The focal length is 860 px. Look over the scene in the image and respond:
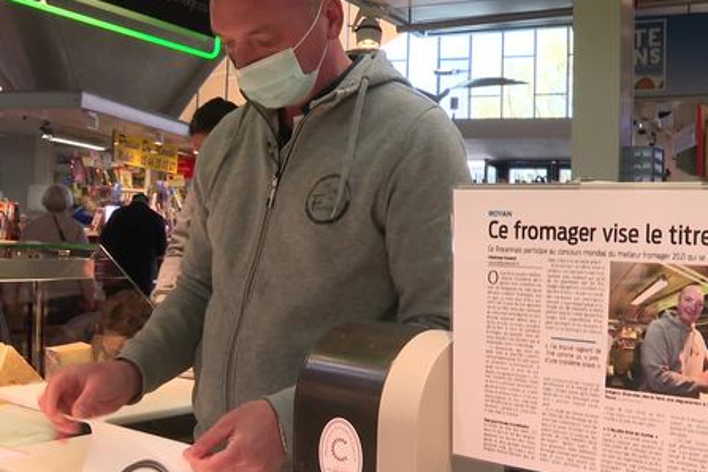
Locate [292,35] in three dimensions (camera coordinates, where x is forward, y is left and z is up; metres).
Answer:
(1.38, 0.10, 0.32)

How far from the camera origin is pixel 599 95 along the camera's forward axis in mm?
4399

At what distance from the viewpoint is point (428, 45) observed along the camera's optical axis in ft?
64.2

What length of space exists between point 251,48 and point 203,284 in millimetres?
452

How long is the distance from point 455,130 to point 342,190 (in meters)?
0.22

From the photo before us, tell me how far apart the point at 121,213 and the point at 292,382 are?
4.73m

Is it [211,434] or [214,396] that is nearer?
[211,434]

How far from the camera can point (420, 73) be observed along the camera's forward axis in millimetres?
19238

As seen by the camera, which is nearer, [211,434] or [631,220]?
[631,220]

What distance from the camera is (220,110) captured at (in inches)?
133

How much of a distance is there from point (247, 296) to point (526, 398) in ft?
2.28

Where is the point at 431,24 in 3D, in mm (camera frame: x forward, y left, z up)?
(8251, -753, 2054)

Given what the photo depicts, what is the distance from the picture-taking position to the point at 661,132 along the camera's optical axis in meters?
6.07

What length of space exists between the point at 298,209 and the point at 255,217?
0.10 m

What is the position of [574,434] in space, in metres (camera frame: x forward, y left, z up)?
(0.71, -0.18, -0.16)

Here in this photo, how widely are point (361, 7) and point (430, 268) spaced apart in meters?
6.59

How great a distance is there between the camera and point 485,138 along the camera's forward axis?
1534 cm

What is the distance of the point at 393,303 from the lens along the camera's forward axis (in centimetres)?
132

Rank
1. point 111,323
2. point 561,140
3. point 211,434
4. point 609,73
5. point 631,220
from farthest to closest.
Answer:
point 561,140
point 609,73
point 111,323
point 211,434
point 631,220

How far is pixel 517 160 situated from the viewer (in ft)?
61.7

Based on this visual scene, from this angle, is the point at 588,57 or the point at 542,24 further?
the point at 542,24

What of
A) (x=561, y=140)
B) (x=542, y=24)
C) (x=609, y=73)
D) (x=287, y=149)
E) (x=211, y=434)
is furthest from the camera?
(x=561, y=140)

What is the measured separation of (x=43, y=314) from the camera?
2.07 m
